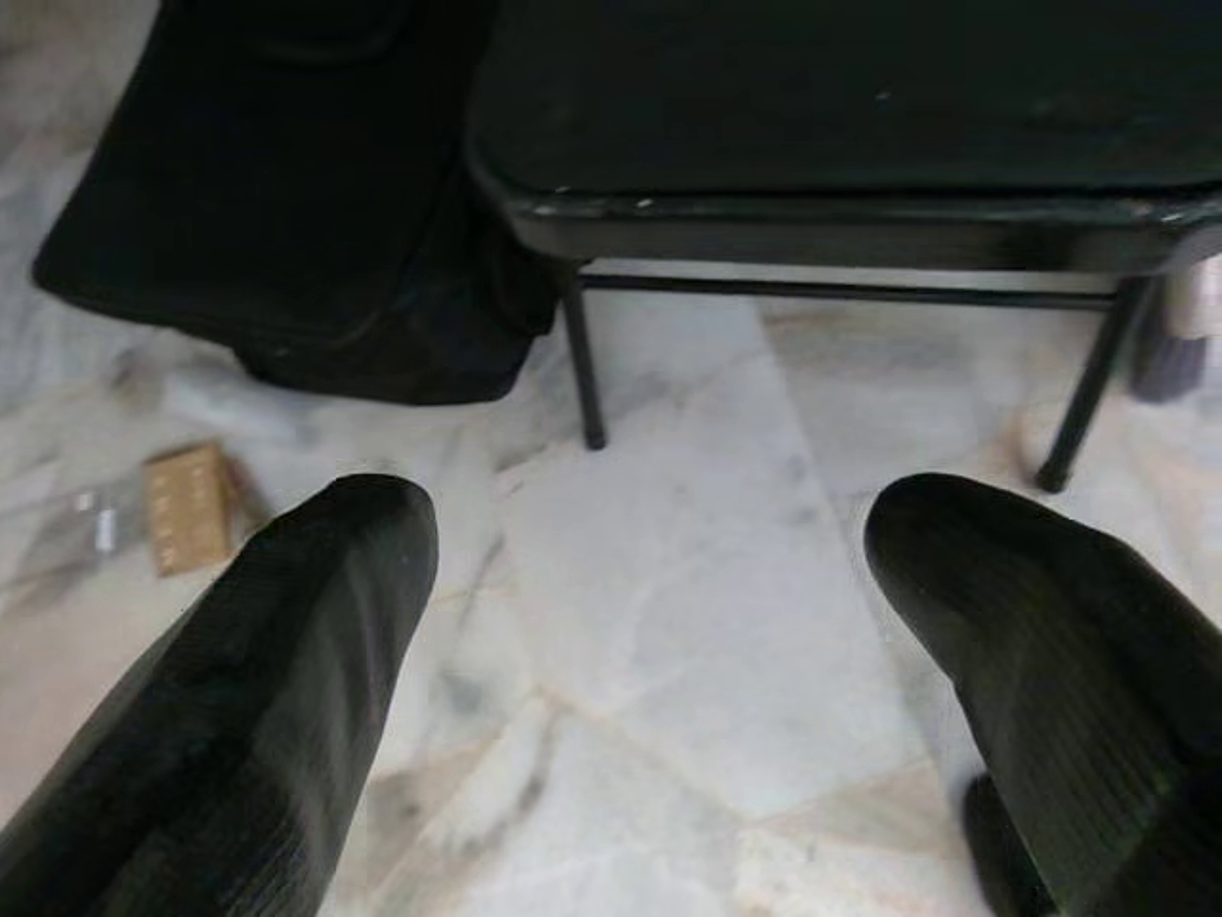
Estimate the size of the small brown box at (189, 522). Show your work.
Real size ≈ 13.2 cm
Edge pixels: (182, 452), (195, 568)
Apparent size = √((195 - 182)² + (568 - 452)²) = 117 px
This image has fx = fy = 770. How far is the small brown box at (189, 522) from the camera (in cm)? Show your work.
Distance from the camera = focal length × real size / apparent size = 770 × 13.2 / 117 = 86.9 cm
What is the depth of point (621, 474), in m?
0.763
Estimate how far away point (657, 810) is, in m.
0.679
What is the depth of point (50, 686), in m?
0.852
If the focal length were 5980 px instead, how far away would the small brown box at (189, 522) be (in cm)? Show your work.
Distance from the camera = focal length × real size / apparent size = 5980 × 13.2 / 117 = 674.7 cm
